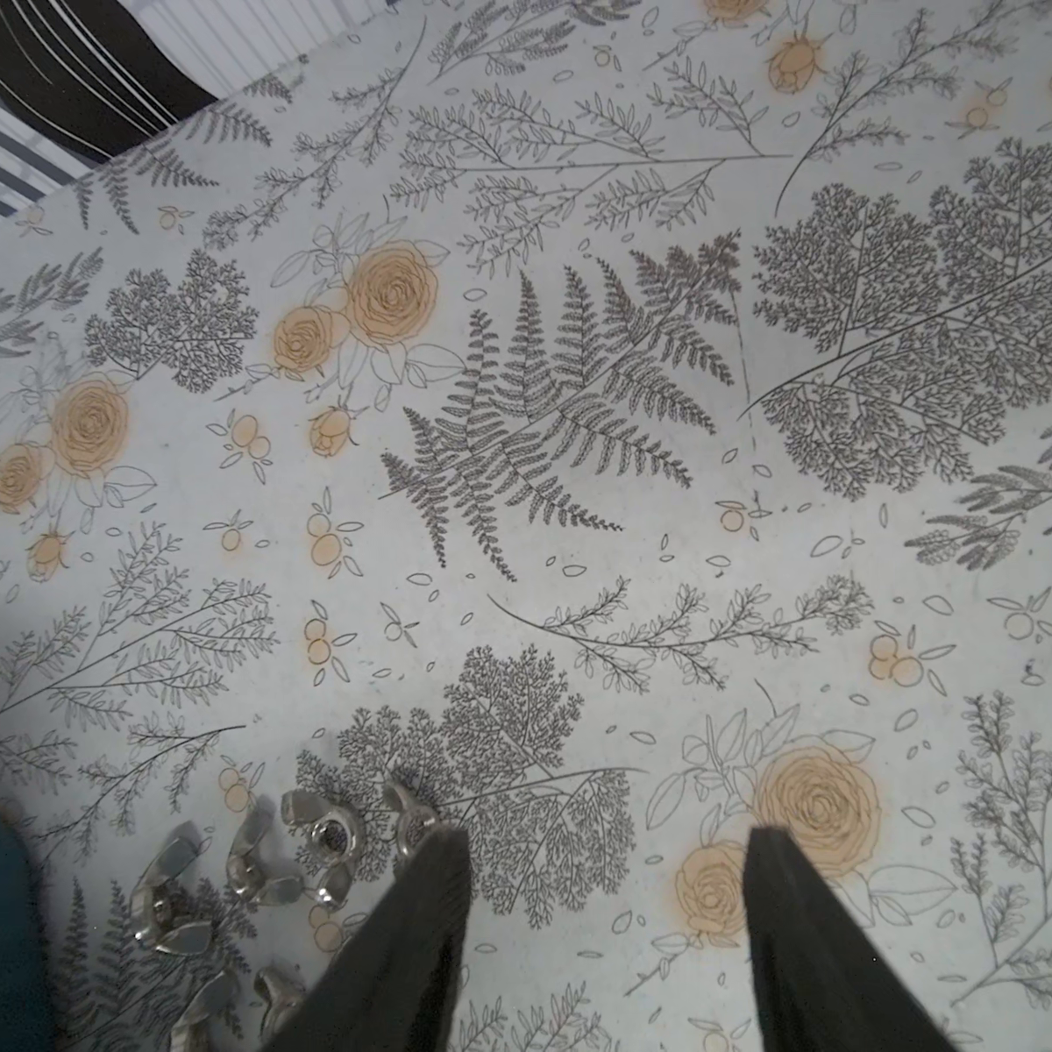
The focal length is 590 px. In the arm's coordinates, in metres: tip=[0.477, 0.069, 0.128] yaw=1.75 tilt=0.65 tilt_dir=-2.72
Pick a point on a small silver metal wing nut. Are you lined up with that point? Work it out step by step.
Small silver metal wing nut: pixel (173, 933)
Where the gripper would land if lowered vertically: (666, 744)
Offset right in the image ≈ -0.179 m
Offset up in the image ≈ -0.066 m
Image right, in the arm's axes = (cos(yaw), sin(yaw)) = (cos(1.75), sin(1.75)) = (-0.178, 0.984)
Image up, in the arm's axes = (-sin(yaw), cos(yaw)) = (-0.984, -0.178)
Move = offset right × image right + offset up × image up = -0.179 × (-0.178, 0.984) + (-0.066) × (-0.984, -0.178) = (0.097, -0.164) m
Goal = tip + move = (0.477, 0.069) + (0.097, -0.164) = (0.574, -0.095) m
Length of the move = √(0.097² + (-0.164)²) = 0.191 m
Lined up (within 0.02 m)? 0.191 ≥ 0.02, so no
